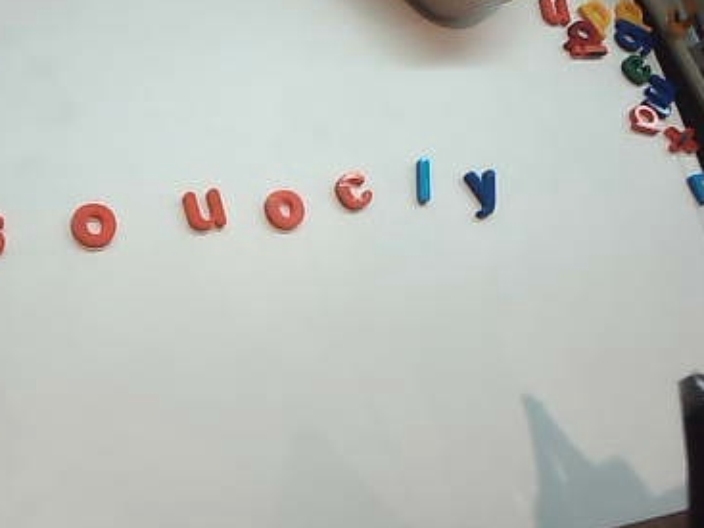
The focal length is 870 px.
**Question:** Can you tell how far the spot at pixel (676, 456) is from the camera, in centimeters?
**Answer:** 59.4 centimeters.

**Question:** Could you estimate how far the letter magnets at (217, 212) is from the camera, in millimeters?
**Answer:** 504 millimeters.

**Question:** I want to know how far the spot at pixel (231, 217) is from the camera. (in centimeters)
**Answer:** 51.1 centimeters.

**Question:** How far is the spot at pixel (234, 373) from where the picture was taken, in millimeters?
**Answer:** 481 millimeters.

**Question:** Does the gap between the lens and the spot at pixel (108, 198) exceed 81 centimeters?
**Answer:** No.

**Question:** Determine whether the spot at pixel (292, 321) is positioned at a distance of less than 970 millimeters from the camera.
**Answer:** Yes.

